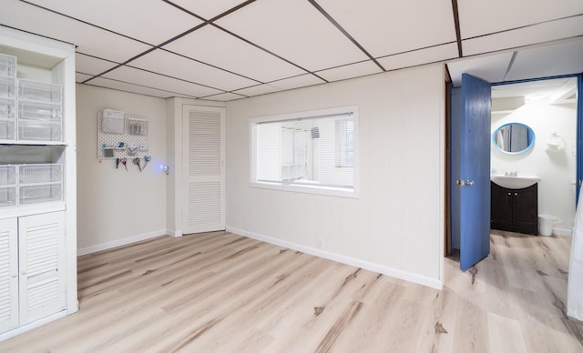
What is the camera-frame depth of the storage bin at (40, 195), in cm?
220.5
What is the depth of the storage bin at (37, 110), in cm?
212.9
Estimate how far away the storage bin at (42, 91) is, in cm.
212.3
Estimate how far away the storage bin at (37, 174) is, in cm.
215.6
